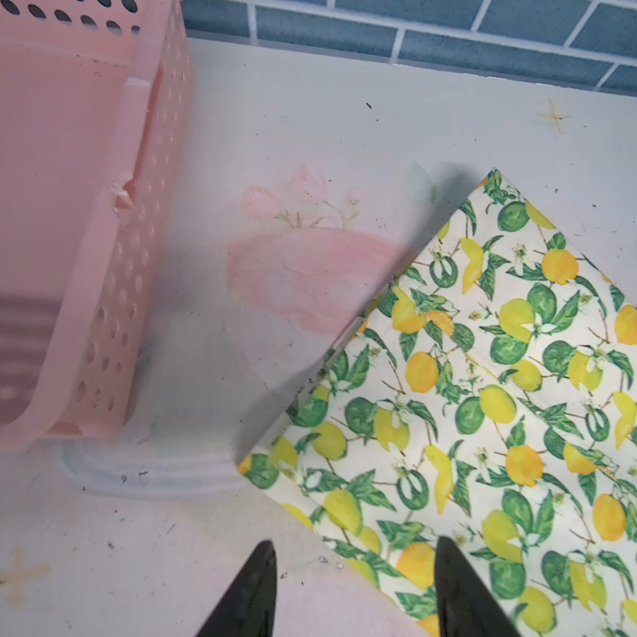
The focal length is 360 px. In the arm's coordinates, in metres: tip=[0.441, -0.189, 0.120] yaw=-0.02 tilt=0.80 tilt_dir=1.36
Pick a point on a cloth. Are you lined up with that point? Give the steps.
Cloth: at (509, 419)
Where the gripper would land if it went straight down: (313, 512)
Gap right in the picture ≈ 0.117 m
Gap up in the picture ≈ 0.045 m
Picture right, in the arm's axes = (cos(yaw), sin(yaw)) = (cos(-0.02), sin(-0.02)) = (1.000, -0.020)
Picture up, in the arm's axes = (-sin(yaw), cos(yaw)) = (0.020, 1.000)
Move = gap right * picture right + gap up * picture up = 0.117 * (1.000, -0.020) + 0.045 * (0.020, 1.000) = (0.118, 0.043) m
Goal = tip + move = (0.441, -0.189) + (0.118, 0.043) = (0.559, -0.146) m
Length of the move = sqrt(0.118^2 + 0.043^2) = 0.126 m
Lined up (within 0.02 m)? 0.126 >= 0.02, so no
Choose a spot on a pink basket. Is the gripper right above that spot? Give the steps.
Pink basket: at (24, 107)
Where the gripper would land if it went straight down: (313, 512)
Gap right in the picture ≈ -0.183 m
Gap up in the picture ≈ 0.218 m
Picture right, in the arm's axes = (cos(yaw), sin(yaw)) = (cos(-0.02), sin(-0.02)) = (1.000, -0.020)
Picture up, in the arm's axes = (-sin(yaw), cos(yaw)) = (0.020, 1.000)
Move = gap right * picture right + gap up * picture up = -0.183 * (1.000, -0.020) + 0.218 * (0.020, 1.000) = (-0.179, 0.222) m
Goal = tip + move = (0.441, -0.189) + (-0.179, 0.222) = (0.262, 0.033) m
Length of the move = sqrt((-0.179)^2 + 0.222^2) = 0.285 m
Lined up (within 0.02 m)? 0.285 >= 0.02, so no
